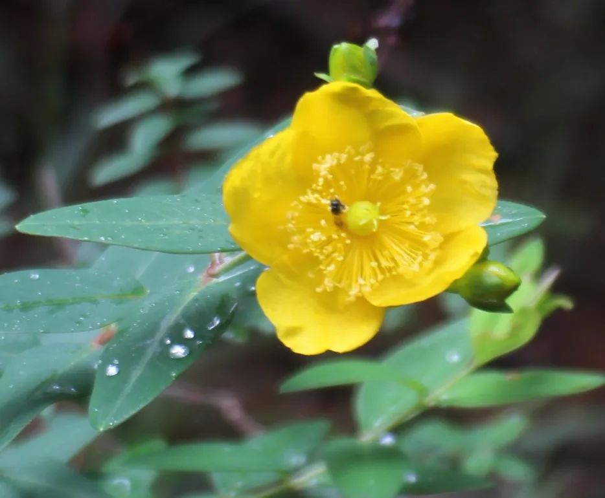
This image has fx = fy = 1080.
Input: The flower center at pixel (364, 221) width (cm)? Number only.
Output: 2.7
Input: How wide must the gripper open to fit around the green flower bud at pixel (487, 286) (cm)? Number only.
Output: 0.9
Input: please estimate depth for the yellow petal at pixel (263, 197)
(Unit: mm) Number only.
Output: 200
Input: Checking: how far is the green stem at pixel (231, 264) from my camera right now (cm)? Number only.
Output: 20.8
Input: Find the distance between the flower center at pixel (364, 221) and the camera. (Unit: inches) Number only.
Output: 8.4
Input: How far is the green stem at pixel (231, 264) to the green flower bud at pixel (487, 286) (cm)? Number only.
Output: 4.9
